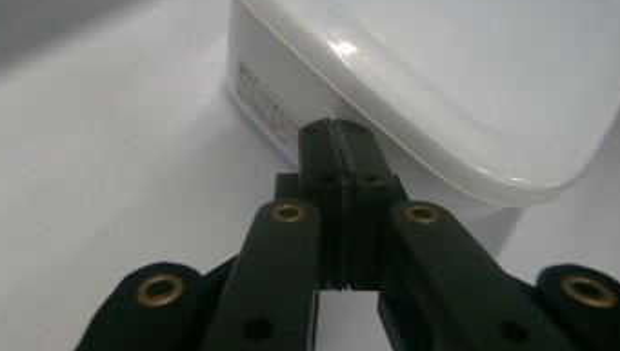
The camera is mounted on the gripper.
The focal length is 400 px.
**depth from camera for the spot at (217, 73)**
15.5 cm, roughly.

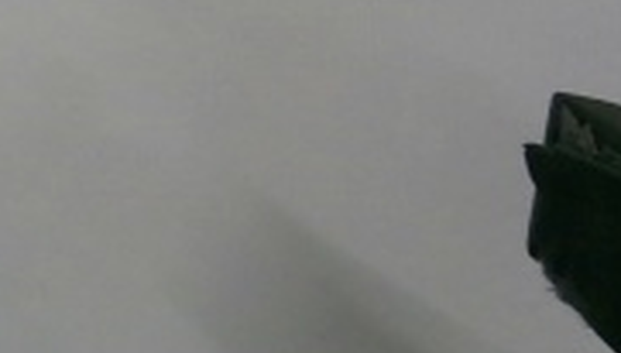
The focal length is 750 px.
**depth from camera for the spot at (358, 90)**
16.5 cm, roughly.

